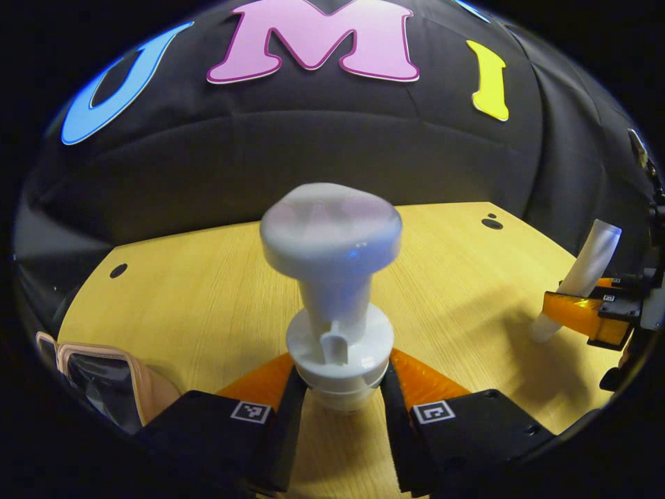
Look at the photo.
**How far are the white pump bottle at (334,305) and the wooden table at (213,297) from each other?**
Approximately 10.6 inches.

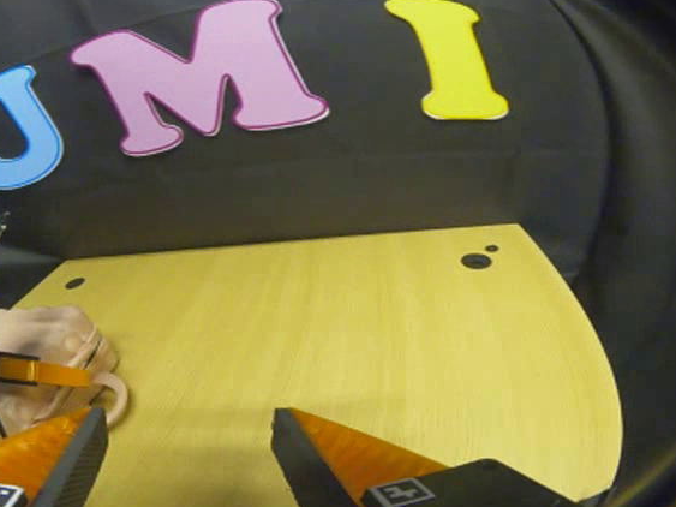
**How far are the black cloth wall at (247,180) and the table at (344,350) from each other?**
Approximately 15.2 inches.

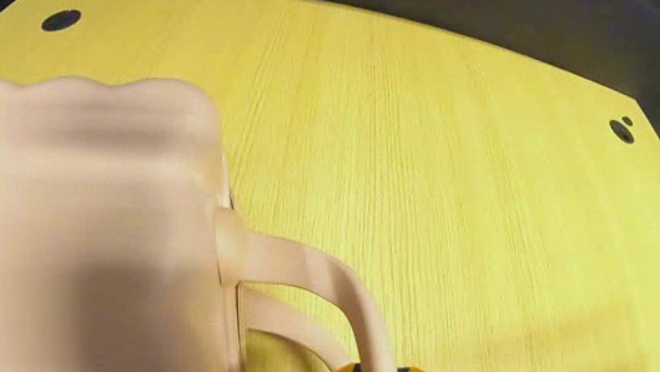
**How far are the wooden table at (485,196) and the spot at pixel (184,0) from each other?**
Approximately 19.3 inches.

